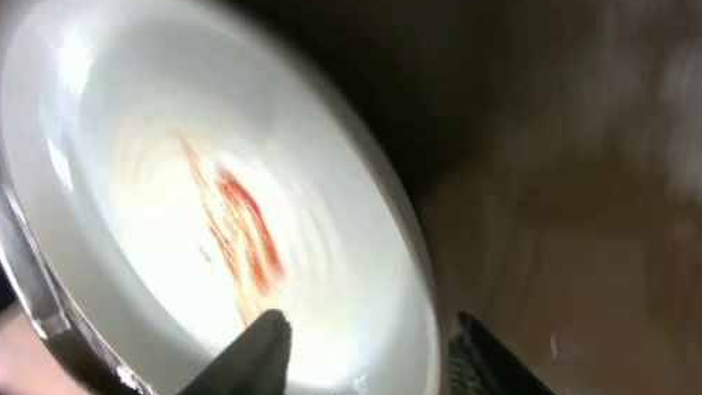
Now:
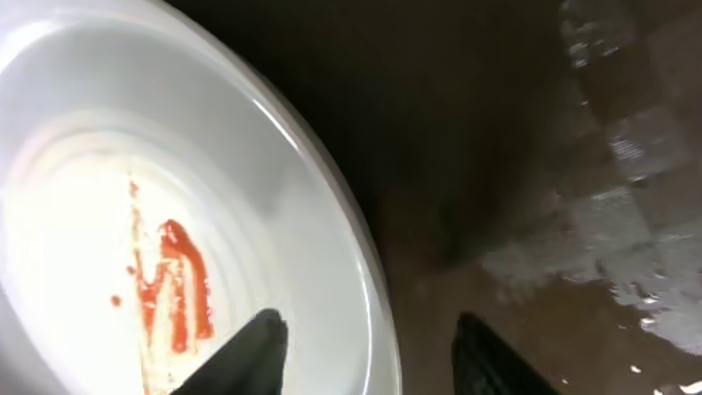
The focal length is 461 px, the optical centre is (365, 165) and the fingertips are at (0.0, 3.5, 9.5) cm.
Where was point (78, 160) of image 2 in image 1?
[152, 150]
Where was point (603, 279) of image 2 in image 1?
[612, 140]
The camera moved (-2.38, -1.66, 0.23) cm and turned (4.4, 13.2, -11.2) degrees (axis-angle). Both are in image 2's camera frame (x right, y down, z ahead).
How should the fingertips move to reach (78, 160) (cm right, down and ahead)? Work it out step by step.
Match in image 1: (152, 150)
Lens distortion: small
With the camera's turn undone = (152, 150) rotated by (-4.4, -13.2, 11.2) degrees = (11, 127)
Parallax in x = 11 - 78 = -67 px
Pixels from centre = 11 - 365 = -354 px
Depth = (focal length * move right - pixels from centre * move ahead) / parallax = (461 * (-2.38) - (-354) * 0.23) / (-67) = (-1097.18 - (-81.42)) / (-67) = -1015.76 / (-67) = 15.2 cm
Right of the camera = (x - centre x) * depth / focal length = (78 - 365) * 15.2 / 461 = -9.5 cm
Down from the camera = (y - centre y) * depth / focal length = (160 - 165) * 15.2 / 461 = -0.2 cm
From the fingertips = (right, down, depth) - fingertips = (-9.5, -0.2, 15.2) - (0.0, 3.5, 9.5) = (-9.5, -3.7, 5.7) cm
Between the fingers? no
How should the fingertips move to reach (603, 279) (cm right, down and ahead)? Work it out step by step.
Match in image 1: (612, 140)
Lens distortion: small
With the camera's turn undone = (612, 140) rotated by (-4.4, -13.2, 11.2) degrees = (486, 210)
Parallax in x = 486 - 603 = -117 px
Pixels from centre = 486 - 365 = 121 px
Depth = (focal length * move right - pixels from centre * move ahead) / parallax = (461 * (-2.38) - 121 * 0.23) / (-117) = (-1097.18 - 27.83) / (-117) = -1125.01 / (-117) = 9.6 cm
Right of the camera = (x - centre x) * depth / focal length = (603 - 365) * 9.6 / 461 = 5.0 cm
Down from the camera = (y - centre y) * depth / focal length = (279 - 165) * 9.6 / 461 = 2.4 cm
From the fingertips = (right, down, depth) - fingertips = (5.0, 2.4, 9.6) - (0.0, 3.5, 9.5) = (5.0, -1.1, 0.1) cm
Between the fingers? no
